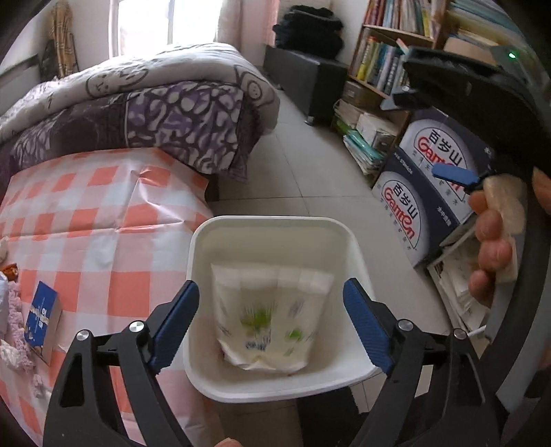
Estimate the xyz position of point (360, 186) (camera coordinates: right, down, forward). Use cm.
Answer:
(36.6, -17.1, 81.4)

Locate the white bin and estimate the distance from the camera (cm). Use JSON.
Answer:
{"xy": [275, 224], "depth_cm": 29.1}

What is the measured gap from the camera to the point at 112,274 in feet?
0.661

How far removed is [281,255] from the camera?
0.317 metres

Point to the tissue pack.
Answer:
(271, 316)

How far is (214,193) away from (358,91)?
80.7cm

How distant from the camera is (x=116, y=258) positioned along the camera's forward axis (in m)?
0.214

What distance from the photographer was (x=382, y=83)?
0.673m

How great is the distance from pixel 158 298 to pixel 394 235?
743 mm

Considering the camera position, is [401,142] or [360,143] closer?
[401,142]

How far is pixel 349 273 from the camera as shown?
0.287 metres

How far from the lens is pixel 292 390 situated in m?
0.161

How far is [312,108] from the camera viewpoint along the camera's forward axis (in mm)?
1000

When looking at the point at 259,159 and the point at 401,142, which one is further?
the point at 259,159

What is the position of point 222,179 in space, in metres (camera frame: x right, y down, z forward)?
(-0.171, -0.170, 0.713)

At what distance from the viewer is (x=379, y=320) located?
73mm

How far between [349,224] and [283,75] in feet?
4.291

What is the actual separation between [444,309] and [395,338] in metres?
0.744

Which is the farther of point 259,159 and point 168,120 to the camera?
point 259,159
